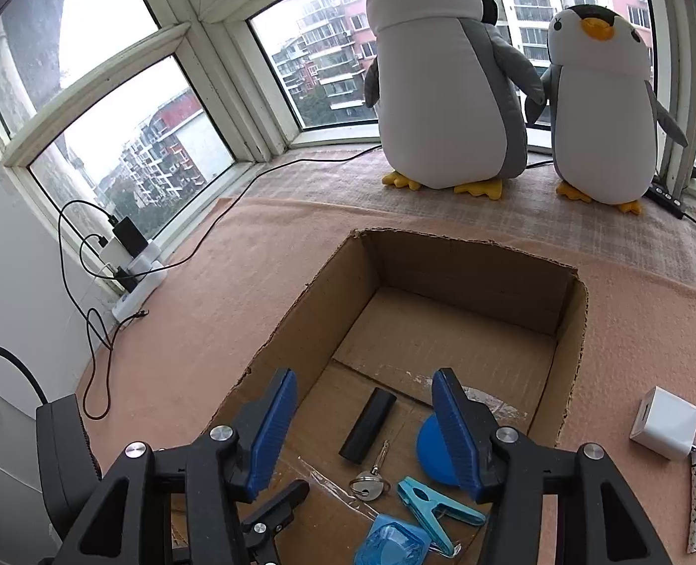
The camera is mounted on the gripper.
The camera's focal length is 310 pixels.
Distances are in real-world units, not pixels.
distance from the spot at pixel (484, 137) to the spot at pixel (553, 289) is roughly 185 mm
The estimated depth of the spot at pixel (484, 137) from the camera is 262 mm.
The spot at pixel (345, 499) and the spot at pixel (488, 61) sit about 380 mm from each other.
Straight-line distance, the spot at pixel (472, 247) to the spot at pixel (105, 221): 545 mm.
The spot at pixel (472, 247) sits 181 mm from the camera.
The distance from the camera to the spot at pixel (105, 221) is 396 mm.
Of the two, the spot at pixel (425, 149) and the spot at pixel (553, 289), the farther is the spot at pixel (425, 149).
